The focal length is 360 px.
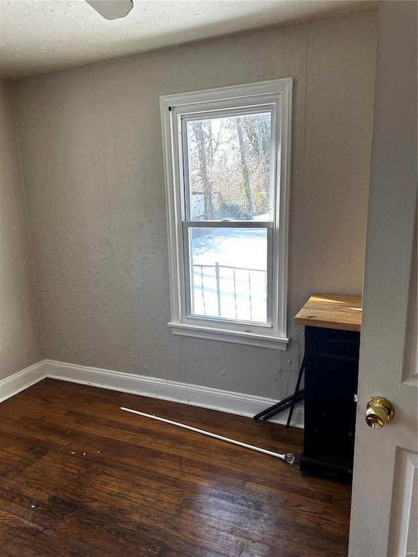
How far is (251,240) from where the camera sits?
2.32 meters

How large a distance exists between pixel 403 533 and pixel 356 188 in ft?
5.23

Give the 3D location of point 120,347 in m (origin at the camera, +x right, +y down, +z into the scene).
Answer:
(-0.69, 0.54, 2.85)

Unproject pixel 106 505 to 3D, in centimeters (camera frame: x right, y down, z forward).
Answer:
(-50, 111, 178)

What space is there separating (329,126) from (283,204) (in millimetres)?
478

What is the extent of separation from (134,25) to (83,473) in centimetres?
244

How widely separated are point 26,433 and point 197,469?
1.19m

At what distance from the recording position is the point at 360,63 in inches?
73.9

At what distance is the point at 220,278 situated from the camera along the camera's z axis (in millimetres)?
2471

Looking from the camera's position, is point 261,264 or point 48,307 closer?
point 261,264

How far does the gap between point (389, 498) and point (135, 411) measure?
196 centimetres

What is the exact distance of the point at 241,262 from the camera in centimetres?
239

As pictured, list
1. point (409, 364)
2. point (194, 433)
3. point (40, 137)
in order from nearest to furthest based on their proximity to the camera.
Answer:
1. point (409, 364)
2. point (194, 433)
3. point (40, 137)

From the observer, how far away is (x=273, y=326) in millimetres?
2363

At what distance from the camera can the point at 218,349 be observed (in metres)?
2.53

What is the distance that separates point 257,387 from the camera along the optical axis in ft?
8.05

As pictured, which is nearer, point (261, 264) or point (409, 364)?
point (409, 364)

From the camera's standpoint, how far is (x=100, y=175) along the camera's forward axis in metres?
2.62

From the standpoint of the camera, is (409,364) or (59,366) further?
(59,366)

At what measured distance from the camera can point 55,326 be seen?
3.07 m

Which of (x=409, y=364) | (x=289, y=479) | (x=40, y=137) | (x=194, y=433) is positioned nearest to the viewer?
(x=409, y=364)

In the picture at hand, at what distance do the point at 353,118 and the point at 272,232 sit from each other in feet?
2.46

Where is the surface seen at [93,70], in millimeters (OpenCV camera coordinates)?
(-789, -1422, 2488)
